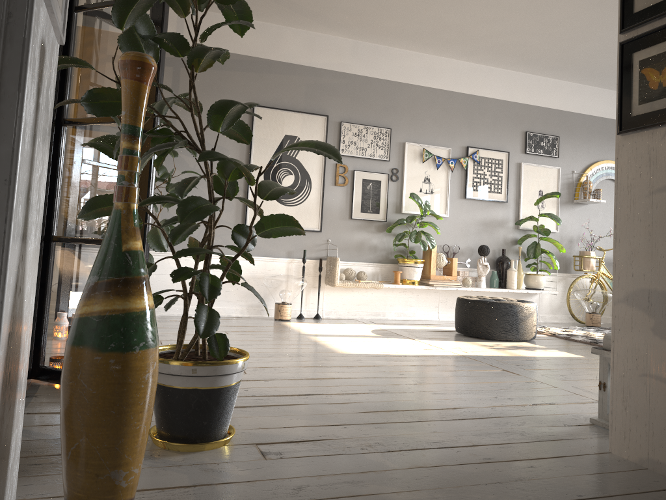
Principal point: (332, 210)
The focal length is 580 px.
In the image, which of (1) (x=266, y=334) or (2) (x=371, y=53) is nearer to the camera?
(1) (x=266, y=334)

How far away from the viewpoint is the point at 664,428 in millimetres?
1917

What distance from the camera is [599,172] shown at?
730 centimetres

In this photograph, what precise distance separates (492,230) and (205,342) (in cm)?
529

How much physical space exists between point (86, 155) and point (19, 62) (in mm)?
1607

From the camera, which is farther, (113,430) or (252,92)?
(252,92)

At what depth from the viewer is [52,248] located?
8.82 feet

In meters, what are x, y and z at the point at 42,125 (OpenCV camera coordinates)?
(-0.70, -0.20, 1.38)

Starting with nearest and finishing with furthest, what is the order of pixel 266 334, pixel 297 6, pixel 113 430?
pixel 113 430
pixel 266 334
pixel 297 6

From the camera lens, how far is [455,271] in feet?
20.5

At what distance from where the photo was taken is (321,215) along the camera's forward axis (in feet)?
19.7

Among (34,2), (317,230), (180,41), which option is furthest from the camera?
(317,230)

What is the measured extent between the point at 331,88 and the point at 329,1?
1020mm

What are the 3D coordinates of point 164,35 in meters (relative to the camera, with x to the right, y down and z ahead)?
(-0.54, -0.56, 1.85)

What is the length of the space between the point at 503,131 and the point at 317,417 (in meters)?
5.31

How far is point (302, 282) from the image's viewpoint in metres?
5.48

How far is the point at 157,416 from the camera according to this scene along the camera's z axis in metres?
1.92

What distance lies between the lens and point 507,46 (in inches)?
244

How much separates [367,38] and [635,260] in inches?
183

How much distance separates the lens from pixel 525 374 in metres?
3.54

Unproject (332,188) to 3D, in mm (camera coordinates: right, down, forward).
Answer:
(-3, -234, 6089)

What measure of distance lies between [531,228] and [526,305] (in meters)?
2.10

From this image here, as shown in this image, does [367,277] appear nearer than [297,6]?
No
